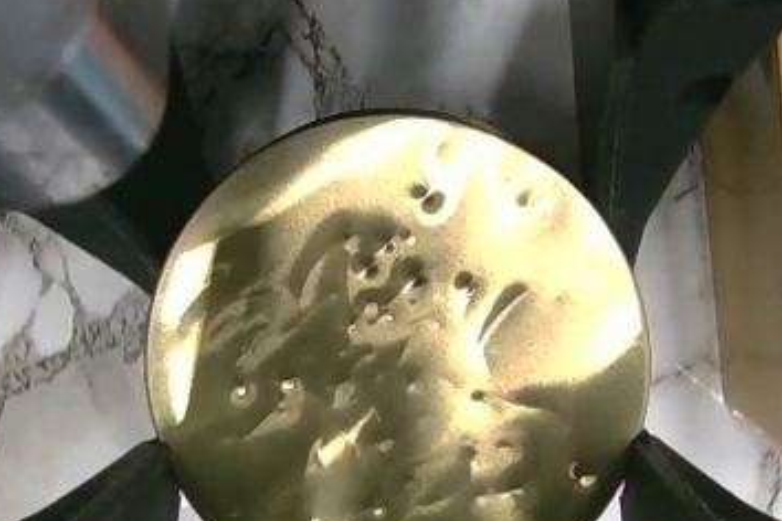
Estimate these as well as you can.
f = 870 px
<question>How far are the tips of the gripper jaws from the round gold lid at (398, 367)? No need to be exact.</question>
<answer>Around 2 cm to the round gold lid at (398, 367).</answer>
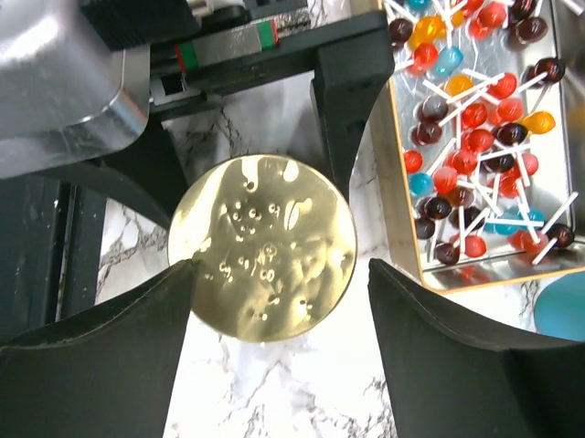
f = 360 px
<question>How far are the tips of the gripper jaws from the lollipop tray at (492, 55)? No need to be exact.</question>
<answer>Around 18 cm to the lollipop tray at (492, 55).</answer>
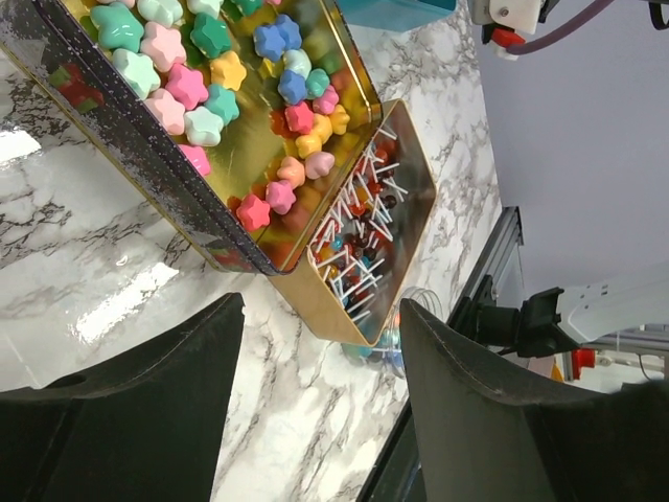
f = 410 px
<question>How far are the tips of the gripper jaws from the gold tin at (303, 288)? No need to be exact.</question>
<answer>Around 14 cm to the gold tin at (303, 288).</answer>
